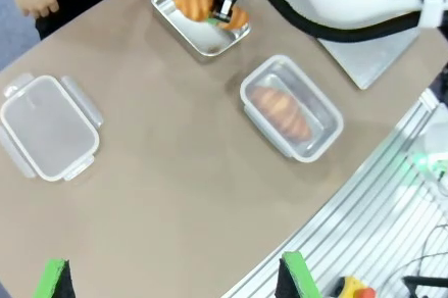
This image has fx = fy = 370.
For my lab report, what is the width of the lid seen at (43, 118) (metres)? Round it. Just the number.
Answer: 0.13
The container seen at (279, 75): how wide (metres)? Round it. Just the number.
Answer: 0.19
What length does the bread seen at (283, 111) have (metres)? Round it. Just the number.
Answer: 0.14
